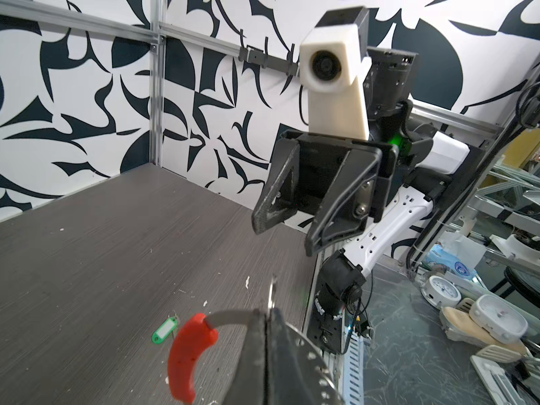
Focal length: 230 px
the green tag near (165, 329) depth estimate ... 0.419 metres
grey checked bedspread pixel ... Can't see any grey checked bedspread
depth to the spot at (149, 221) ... 0.634 metres
